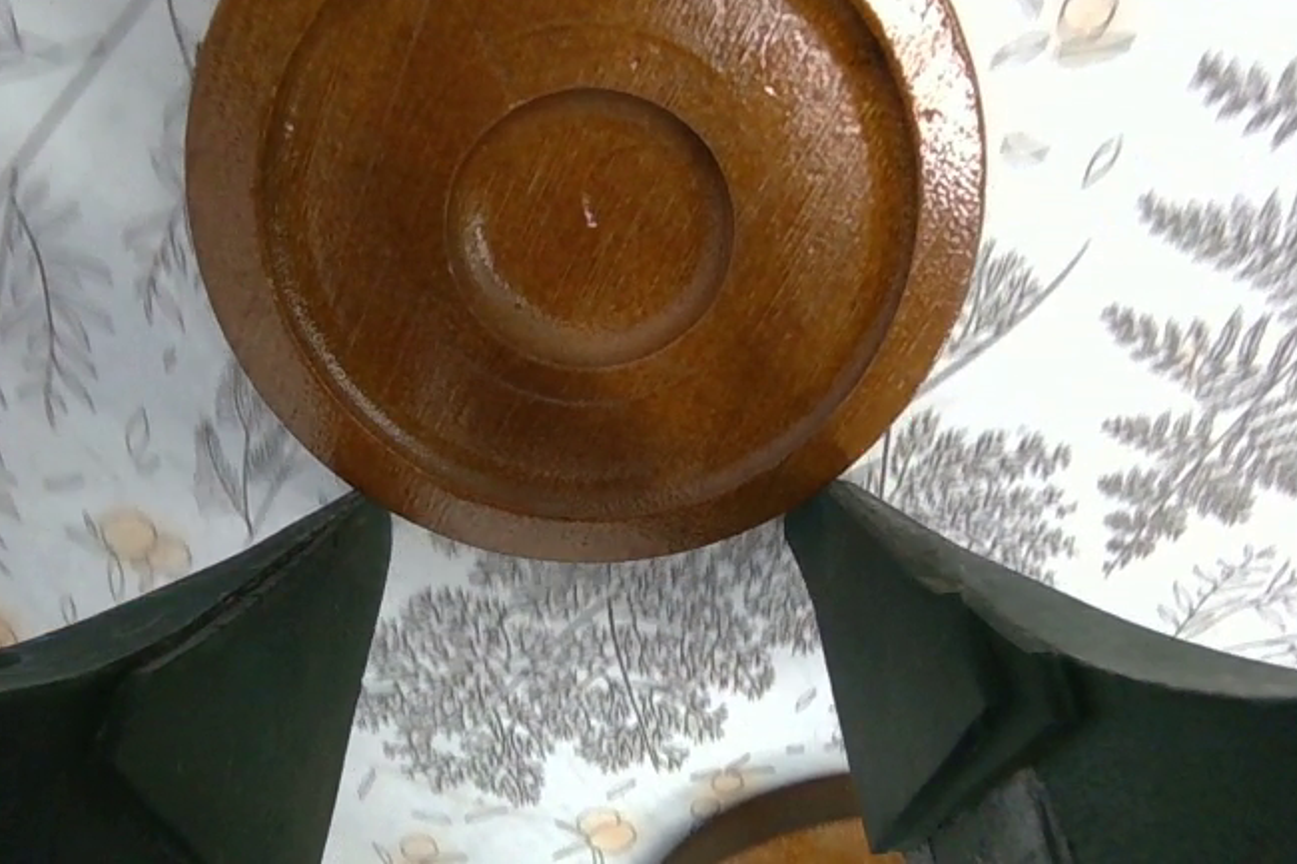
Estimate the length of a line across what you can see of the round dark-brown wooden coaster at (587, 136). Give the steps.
Real size ≈ 10.5 cm
Edge pixels: (194, 233), (976, 233)
Apparent size = 976 - 194 = 782 px
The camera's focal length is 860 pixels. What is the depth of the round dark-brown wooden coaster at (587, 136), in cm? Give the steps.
Depth = focal length · real size / apparent size = 860 · 10.5 / 782 = 11.5 cm
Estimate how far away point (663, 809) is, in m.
0.19
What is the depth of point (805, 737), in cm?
17.9
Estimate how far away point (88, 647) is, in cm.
7.4
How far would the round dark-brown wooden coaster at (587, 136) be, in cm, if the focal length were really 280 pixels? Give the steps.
Depth = focal length · real size / apparent size = 280 · 10.5 / 782 = 3.8 cm
